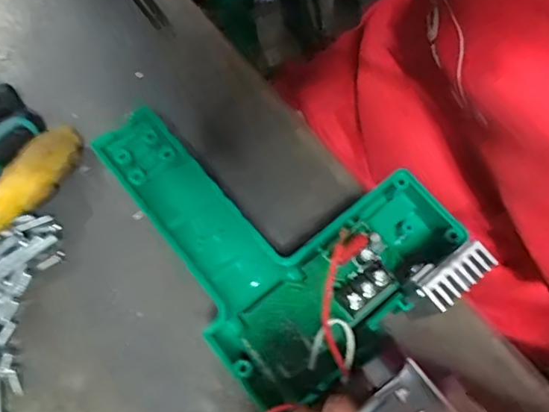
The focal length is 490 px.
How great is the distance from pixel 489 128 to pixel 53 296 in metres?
0.239

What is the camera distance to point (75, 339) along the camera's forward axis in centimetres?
23.8

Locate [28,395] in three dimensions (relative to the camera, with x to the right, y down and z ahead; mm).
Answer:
(-114, 88, 229)

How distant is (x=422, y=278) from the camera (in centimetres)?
19.5

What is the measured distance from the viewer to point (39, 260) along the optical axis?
0.815 ft

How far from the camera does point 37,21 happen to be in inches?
11.64

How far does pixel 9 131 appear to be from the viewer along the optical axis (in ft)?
0.826

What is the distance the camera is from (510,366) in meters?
0.223

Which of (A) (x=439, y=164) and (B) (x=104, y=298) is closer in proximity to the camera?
(B) (x=104, y=298)

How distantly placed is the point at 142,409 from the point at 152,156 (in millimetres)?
117

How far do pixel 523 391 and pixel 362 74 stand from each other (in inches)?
11.45

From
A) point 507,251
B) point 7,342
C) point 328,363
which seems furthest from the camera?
point 507,251

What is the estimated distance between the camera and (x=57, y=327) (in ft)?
0.790

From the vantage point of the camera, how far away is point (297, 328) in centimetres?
21.5

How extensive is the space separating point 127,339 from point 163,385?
2.8cm

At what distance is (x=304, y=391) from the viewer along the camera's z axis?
0.679 ft

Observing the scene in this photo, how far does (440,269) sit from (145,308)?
0.139 m

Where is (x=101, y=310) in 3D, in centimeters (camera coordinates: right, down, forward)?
(-8.5, 5.1, 24.2)

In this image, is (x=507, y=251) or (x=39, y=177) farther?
(x=507, y=251)

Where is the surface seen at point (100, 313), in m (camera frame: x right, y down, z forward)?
(-0.085, 0.052, 0.242)

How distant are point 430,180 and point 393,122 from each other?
0.199ft

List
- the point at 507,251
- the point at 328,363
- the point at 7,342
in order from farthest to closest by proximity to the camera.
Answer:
the point at 507,251
the point at 7,342
the point at 328,363

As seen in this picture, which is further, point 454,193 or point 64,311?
point 454,193
